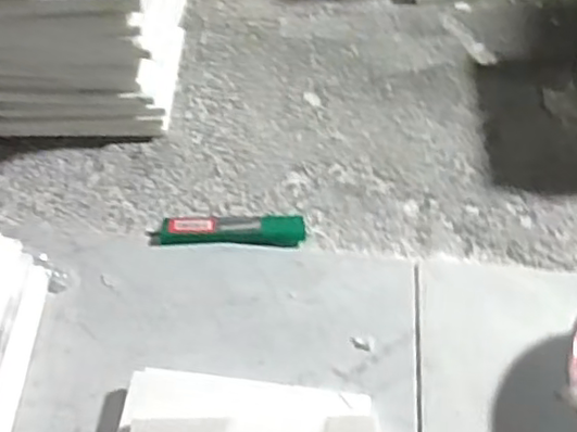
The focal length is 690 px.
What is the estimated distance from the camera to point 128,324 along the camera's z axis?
0.499 m

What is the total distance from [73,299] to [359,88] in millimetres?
338

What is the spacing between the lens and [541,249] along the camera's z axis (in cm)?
55.7

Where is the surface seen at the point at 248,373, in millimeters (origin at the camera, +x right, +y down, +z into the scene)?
(-28, 110, 481)

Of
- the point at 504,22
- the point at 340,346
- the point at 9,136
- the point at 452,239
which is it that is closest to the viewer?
the point at 340,346

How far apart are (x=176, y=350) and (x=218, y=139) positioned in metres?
0.218

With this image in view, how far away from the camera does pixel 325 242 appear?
0.558 metres

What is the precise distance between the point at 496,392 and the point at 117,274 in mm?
286

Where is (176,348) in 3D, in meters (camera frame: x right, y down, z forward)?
(-0.081, 0.096, 0.491)

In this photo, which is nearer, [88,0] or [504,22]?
[88,0]

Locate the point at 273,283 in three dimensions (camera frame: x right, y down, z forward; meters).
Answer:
(-0.012, 0.052, 0.525)

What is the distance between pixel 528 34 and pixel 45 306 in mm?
548

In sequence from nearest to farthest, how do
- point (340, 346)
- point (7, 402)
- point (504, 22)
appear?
point (7, 402), point (340, 346), point (504, 22)

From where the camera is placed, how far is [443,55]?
2.305ft

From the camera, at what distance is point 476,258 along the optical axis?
1.822 feet

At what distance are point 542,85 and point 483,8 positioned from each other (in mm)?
121

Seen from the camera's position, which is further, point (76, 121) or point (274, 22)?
point (274, 22)

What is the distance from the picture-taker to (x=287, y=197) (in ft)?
1.928

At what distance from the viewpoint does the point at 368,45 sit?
714 mm

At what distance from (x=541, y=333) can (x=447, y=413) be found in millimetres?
92

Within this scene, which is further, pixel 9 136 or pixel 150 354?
pixel 9 136

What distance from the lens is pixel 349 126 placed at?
2.099 ft

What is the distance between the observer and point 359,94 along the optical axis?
666 millimetres
